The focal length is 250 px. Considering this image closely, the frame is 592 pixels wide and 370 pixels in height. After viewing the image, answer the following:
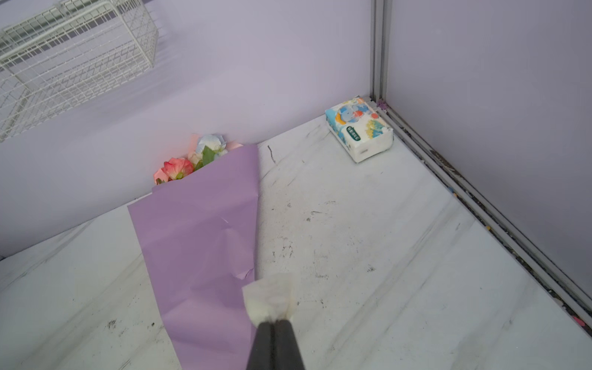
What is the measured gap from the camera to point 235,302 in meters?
0.40

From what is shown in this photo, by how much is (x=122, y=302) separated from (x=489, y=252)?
67.4 centimetres

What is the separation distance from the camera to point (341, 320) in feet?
1.30

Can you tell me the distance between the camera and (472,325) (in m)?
0.36

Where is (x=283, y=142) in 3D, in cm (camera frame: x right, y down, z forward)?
(-3.8, -10.4, 66.5)

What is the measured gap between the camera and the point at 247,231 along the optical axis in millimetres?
486

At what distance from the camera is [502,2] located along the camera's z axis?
36.4cm

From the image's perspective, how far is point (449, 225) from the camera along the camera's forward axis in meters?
0.45

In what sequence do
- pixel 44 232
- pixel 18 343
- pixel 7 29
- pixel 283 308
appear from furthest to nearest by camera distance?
pixel 44 232, pixel 18 343, pixel 7 29, pixel 283 308

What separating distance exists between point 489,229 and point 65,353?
0.81 m

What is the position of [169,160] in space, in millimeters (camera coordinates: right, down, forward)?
(-318, -57, 602)

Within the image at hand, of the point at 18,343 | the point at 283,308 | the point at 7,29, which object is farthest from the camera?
the point at 18,343

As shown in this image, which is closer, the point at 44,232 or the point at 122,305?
the point at 122,305

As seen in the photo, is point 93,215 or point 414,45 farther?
point 93,215

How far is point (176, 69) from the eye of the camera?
0.52m

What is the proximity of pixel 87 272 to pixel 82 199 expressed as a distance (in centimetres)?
19.6

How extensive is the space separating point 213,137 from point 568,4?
59.4cm

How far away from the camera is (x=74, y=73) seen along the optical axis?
452mm

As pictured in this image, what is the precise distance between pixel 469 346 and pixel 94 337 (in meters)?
0.64

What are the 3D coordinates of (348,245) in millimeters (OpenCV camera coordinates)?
(92, 104, 465)

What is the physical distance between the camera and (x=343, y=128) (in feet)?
1.85

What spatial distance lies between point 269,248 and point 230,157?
225mm

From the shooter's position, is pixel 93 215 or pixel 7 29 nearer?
pixel 7 29
